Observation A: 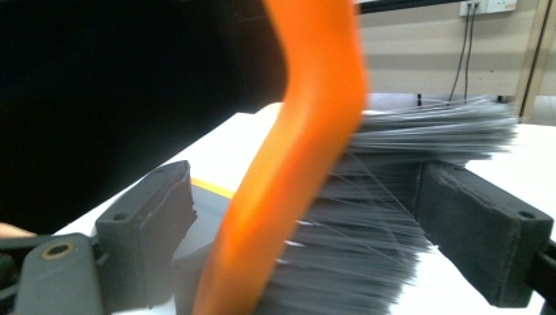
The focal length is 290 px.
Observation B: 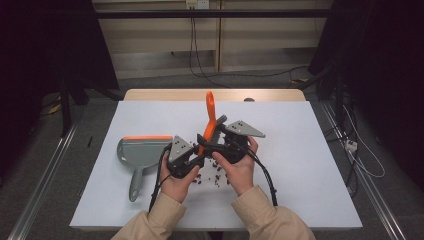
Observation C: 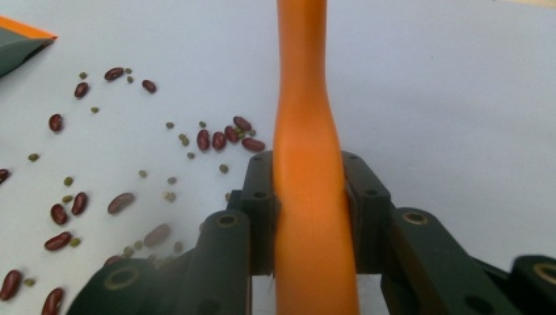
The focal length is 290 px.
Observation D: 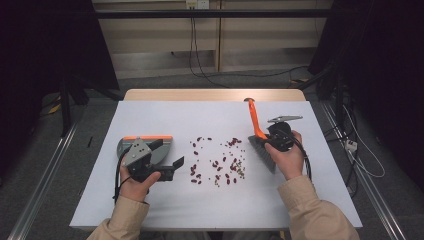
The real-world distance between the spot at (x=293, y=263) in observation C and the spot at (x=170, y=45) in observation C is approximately 9.5 inches.
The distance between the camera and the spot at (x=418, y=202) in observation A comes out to 3.6 inches.
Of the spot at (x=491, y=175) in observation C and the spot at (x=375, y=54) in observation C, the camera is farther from the spot at (x=375, y=54) in observation C.
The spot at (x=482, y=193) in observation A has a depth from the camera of 2.8 inches.
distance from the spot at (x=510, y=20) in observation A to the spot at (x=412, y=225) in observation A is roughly 53.6 inches
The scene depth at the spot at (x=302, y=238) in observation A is 3.7 inches.
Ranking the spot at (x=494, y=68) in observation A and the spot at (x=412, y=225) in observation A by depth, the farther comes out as the spot at (x=494, y=68) in observation A.
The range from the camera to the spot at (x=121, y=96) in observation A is 41.8 inches.
